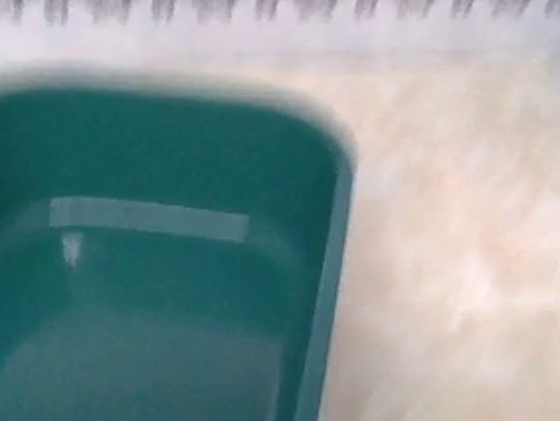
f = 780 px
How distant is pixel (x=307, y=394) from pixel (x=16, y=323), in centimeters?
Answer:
approx. 15.3 centimeters
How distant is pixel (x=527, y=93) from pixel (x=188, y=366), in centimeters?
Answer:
approx. 29.5 centimeters
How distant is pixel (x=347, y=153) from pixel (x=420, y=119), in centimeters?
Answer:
approx. 17.0 centimeters
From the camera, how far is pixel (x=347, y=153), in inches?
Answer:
approx. 11.3 inches
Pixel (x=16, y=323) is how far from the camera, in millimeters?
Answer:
approx. 299 millimeters
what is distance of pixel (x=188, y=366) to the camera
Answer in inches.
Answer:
approx. 11.1 inches
